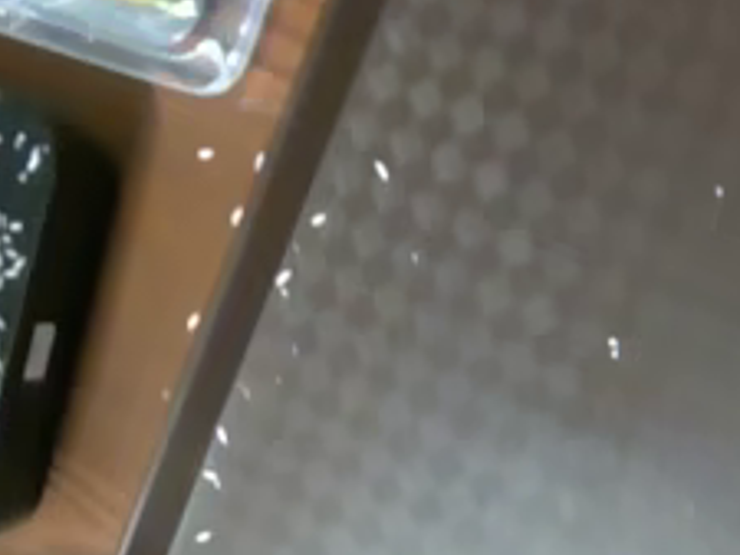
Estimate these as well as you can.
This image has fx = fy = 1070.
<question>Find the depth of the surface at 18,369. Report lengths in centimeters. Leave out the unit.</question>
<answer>42.4</answer>
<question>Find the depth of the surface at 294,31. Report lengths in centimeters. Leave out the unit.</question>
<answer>41.5</answer>
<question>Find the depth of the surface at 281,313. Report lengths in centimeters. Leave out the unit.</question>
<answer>40.7</answer>
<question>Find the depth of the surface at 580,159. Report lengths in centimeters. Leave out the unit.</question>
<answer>35.9</answer>
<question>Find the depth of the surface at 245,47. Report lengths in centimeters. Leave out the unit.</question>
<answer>42.4</answer>
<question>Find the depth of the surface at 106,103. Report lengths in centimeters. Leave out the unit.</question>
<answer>45.3</answer>
